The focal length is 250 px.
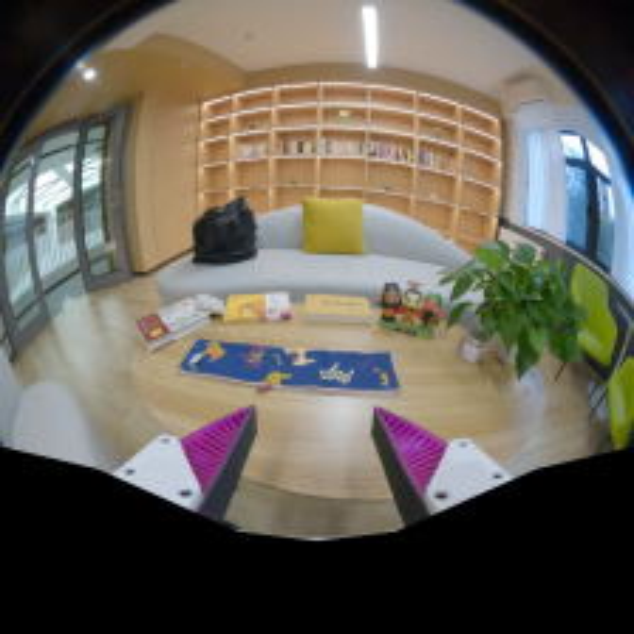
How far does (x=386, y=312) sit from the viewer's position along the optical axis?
0.704m

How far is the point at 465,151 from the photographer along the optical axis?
2048mm

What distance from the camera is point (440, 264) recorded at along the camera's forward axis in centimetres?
155.4

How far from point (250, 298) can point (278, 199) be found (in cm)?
255.1

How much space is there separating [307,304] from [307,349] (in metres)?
0.194

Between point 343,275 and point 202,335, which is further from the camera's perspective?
point 343,275

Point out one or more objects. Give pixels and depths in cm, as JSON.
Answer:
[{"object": "yellow cushion", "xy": [335, 227], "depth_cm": 148.4}, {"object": "green potted plant", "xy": [522, 298], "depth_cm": 41.2}, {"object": "wooden table", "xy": [312, 445], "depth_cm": 37.6}, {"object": "blue towel", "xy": [290, 366], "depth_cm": 54.0}]

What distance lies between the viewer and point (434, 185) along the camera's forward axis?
250.8 cm

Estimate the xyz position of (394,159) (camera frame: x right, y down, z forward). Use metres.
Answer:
(0.908, -1.833, 2.381)

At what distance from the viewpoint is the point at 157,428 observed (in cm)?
80.8

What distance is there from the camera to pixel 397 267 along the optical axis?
1388mm

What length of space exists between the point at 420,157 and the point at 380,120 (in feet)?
2.146

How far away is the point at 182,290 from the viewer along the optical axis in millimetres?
1082

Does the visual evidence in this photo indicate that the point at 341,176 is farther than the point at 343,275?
Yes

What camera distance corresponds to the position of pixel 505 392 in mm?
465

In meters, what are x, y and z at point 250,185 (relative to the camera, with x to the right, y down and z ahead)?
(-0.885, -1.727, 2.867)

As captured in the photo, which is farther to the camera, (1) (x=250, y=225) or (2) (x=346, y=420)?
(1) (x=250, y=225)

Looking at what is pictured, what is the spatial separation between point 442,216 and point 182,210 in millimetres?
3297
